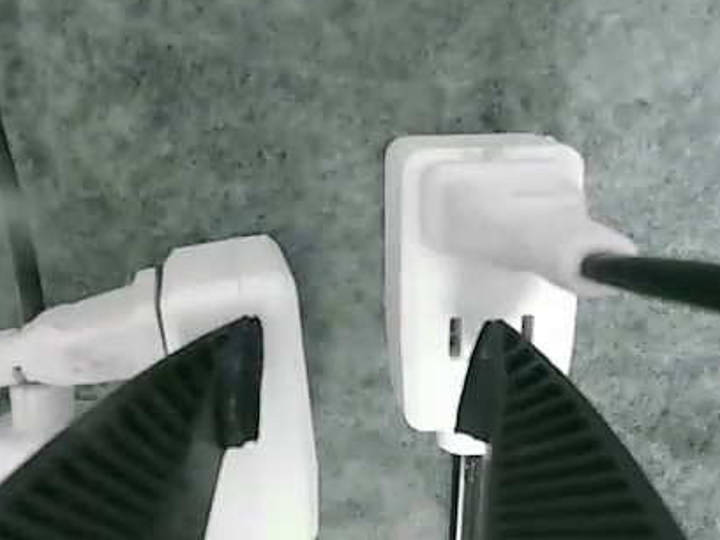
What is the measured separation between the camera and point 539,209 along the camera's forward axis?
0.364ft

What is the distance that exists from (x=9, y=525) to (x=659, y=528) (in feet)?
0.22

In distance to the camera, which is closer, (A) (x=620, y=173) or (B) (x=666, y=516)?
(B) (x=666, y=516)

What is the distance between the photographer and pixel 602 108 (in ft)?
0.47

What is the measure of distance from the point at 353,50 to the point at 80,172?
0.05 meters

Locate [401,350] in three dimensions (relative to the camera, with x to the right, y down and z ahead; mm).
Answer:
(7, 13, 137)

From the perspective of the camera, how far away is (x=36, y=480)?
9.0cm

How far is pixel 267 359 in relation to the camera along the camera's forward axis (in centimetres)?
13.4

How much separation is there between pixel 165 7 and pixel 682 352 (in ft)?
0.38

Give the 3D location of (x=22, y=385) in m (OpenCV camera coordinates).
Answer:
(-0.057, 0.019, 0.132)

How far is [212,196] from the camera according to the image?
0.14 m

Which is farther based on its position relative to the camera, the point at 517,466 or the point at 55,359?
the point at 55,359

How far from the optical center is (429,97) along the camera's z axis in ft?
0.45

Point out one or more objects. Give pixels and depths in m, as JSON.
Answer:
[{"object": "white inserted plug", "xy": [498, 225], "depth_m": 0.113}, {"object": "white side plug", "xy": [39, 330], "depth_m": 0.129}]

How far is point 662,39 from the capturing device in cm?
13.9

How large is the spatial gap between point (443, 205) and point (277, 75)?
0.04m

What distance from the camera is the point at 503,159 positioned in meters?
0.12

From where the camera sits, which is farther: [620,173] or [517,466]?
[620,173]
